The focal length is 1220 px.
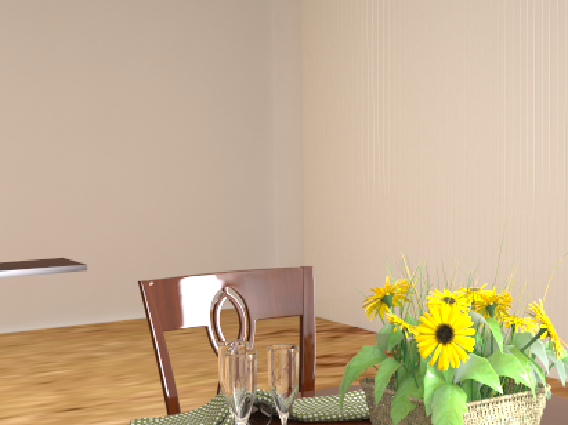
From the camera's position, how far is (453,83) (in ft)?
19.9

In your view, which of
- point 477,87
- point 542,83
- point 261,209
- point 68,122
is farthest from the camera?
point 261,209

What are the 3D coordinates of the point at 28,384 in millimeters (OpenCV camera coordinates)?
(-1160, 782, 5641)

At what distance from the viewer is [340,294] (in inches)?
279

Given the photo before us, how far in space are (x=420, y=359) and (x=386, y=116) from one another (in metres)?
5.02

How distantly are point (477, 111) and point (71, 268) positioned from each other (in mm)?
2982

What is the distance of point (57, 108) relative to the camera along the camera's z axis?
7084 mm

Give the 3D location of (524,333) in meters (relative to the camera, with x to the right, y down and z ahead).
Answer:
(0.33, 0.17, 1.68)

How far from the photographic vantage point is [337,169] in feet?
23.1

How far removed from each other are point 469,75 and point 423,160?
0.58 m

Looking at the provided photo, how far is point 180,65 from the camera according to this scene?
293 inches

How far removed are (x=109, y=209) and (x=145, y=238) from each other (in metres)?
0.29

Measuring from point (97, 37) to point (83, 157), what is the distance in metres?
0.71

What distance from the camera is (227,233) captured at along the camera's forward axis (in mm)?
7686

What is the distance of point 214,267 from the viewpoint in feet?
25.1

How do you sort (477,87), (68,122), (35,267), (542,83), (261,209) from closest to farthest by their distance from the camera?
(35,267) → (542,83) → (477,87) → (68,122) → (261,209)

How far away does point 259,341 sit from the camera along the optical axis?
658 cm

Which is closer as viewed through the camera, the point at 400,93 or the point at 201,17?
the point at 400,93

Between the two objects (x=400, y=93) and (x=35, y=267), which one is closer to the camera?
(x=35, y=267)

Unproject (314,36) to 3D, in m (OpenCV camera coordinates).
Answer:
(0.18, -1.04, 7.19)

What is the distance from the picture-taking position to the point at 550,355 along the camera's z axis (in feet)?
5.59

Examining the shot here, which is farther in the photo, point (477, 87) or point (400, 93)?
point (400, 93)

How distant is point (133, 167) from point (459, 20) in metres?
2.32
